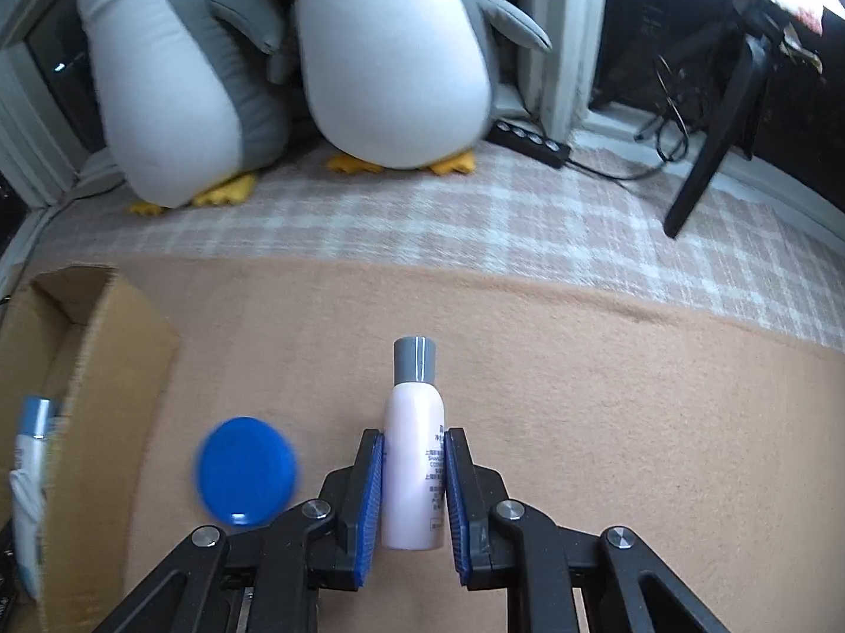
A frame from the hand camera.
Input: How far would I have to move to get from the small bottle located at x=412, y=483 to the cardboard box located at x=100, y=317 in a straight line? In centimeters, please.
Output: about 14.9 centimetres
Input: Which one is more distant from the lens: the small bottle located at x=412, y=483 or the blue lid located at x=244, y=465?
Output: the blue lid
Input: For my lab report, what is the width of the small bottle located at x=412, y=483? In centimeters, please.
Output: about 1.8 centimetres
Input: Quick one: depth of the cardboard box located at x=100, y=317? In centimeters, please.
Output: about 11.8 centimetres
